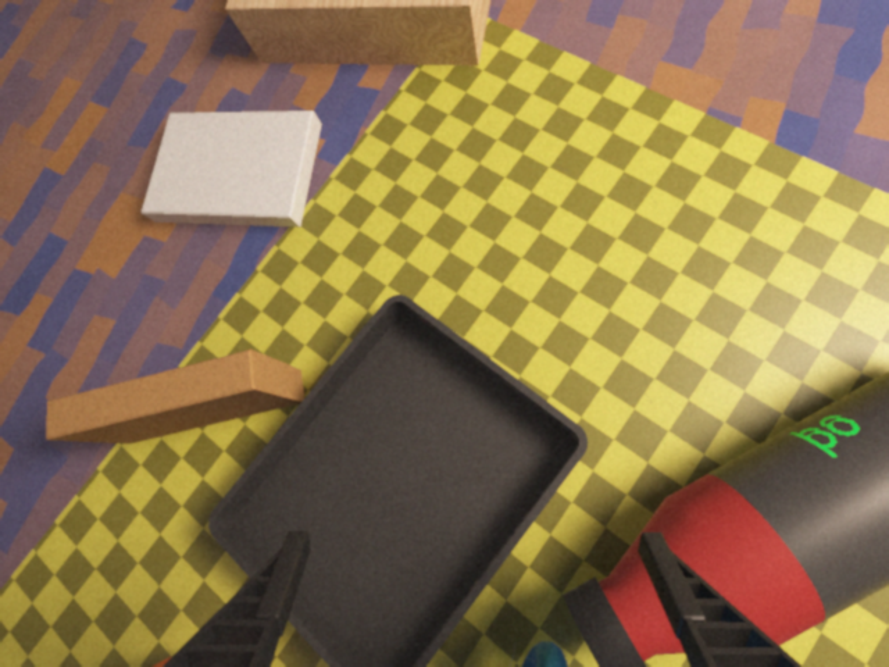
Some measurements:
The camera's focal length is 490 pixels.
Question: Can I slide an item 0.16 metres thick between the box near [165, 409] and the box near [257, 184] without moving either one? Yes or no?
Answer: no

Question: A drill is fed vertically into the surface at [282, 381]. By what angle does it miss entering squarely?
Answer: approx. 90°

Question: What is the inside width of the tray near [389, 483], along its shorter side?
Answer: approx. 0.10 metres

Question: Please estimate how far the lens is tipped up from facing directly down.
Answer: approx. 18°

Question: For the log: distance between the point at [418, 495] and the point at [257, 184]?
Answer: approx. 0.18 metres

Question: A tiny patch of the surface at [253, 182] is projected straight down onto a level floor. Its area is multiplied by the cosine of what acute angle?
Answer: approx. 0°

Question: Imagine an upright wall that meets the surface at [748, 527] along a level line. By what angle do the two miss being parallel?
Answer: approx. 62°

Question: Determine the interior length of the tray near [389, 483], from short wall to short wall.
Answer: approx. 0.12 metres

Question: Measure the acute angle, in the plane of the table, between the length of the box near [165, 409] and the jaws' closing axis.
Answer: approx. 12°

